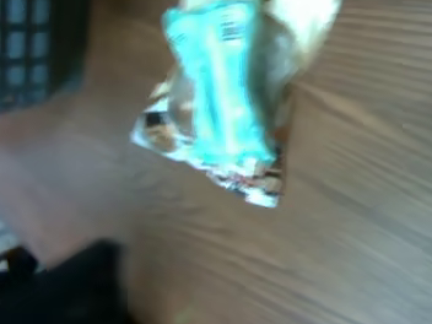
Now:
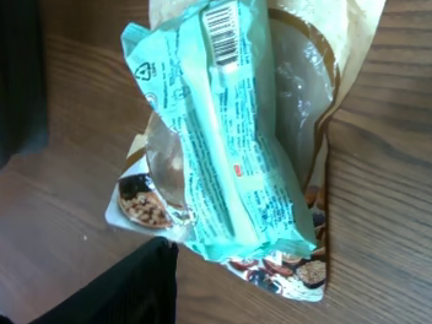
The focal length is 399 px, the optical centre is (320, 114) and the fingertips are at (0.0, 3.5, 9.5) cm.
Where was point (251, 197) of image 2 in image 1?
[238, 122]
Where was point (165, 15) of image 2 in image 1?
[193, 4]
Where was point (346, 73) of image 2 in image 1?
[306, 56]
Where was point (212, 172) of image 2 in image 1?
[214, 105]
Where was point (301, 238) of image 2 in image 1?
[265, 151]
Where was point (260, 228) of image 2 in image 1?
[240, 143]
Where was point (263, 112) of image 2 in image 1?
[250, 73]
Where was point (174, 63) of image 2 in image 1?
[199, 36]
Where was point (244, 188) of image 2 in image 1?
[234, 116]
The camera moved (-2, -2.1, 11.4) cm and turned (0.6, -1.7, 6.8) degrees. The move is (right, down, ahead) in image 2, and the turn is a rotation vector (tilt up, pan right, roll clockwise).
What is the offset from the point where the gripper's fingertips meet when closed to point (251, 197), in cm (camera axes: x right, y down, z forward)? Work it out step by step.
Same point in image 1: (238, 122)
Lens distortion: small
Corrected for the turn = (238, 122) rotated by (-0.6, 1.7, -6.8) degrees = (252, 135)
Parallax in y = 135 - 197 = -62 px
Pixels from centre = 135 - 114 = 21 px
Depth = (focal length · move down - pixels from centre · move ahead) / parallax = (399 · (-2.1) - 21 · 11.4) / (-62) = (-837.9 - 239.4) / (-62) = -1077.3 / (-62) = 17.4 cm
Right of the camera = (x - centre x) · depth / focal length = (251 - 320) · 17.4 / 399 = -3.0 cm
Down from the camera = (y - centre y) · depth / focal length = (197 - 114) · 17.4 / 399 = 3.6 cm
From the fingertips = (right, down, depth) - fingertips = (-3.0, 3.6, 17.4) - (0.0, 3.5, 9.5) = (-3.0, 0.1, 7.9) cm
Between the fingers? no
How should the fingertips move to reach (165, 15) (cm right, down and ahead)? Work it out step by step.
Same point in image 1: (193, 4)
Lens distortion: small
Corrected for the turn = (193, 4) rotated by (-0.6, 1.7, -6.8) degrees = (195, 24)
Parallax in x = 195 - 165 = 30 px
Pixels from centre = 195 - 320 = -125 px
Depth = (focal length · move right - pixels from centre · move ahead) / parallax = (399 · (-2) - (-125) · 11.4) / 30 = (-798 - (-1425)) / 30 = 627 / 30 = 20.9 cm
Right of the camera = (x - centre x) · depth / focal length = (165 - 320) · 20.9 / 399 = -8.1 cm
Down from the camera = (y - centre y) · depth / focal length = (15 - 114) · 20.9 / 399 = -5.2 cm
From the fingertips = (right, down, depth) - fingertips = (-8.1, -5.2, 20.9) - (0.0, 3.5, 9.5) = (-8.1, -8.7, 11.4) cm
Between the fingers? no
